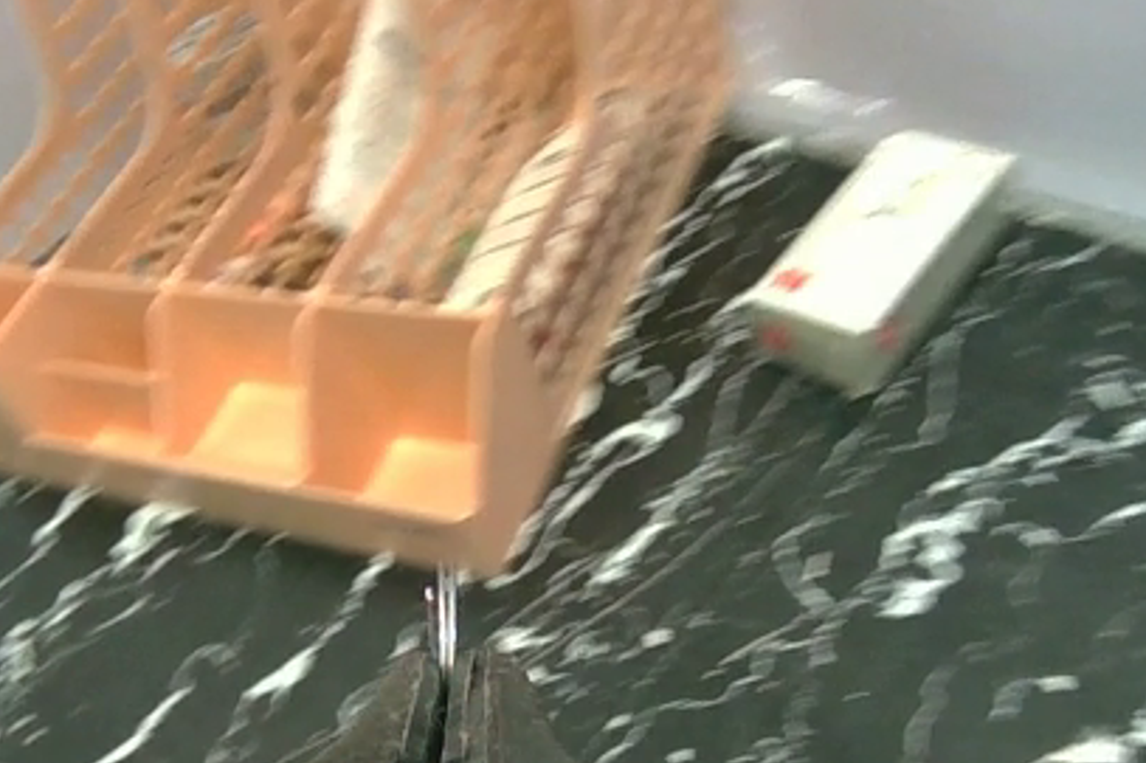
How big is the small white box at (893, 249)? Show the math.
Actual size ≈ 12.3 cm
Opposite edges: (791, 363), (983, 150)
Size in pixels = √((983 - 791)² + (363 - 150)²) = 287 px
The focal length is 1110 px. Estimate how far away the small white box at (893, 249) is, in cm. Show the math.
Distance from the camera = focal length × actual size / size in pixels = 1110 × 12.3 / 287 = 47.6 cm
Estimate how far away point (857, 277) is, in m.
0.441
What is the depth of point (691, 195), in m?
0.550
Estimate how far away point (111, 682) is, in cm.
48.4
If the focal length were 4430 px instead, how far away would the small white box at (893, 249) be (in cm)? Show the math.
Distance from the camera = focal length × actual size / size in pixels = 4430 × 12.3 / 287 = 189.9 cm
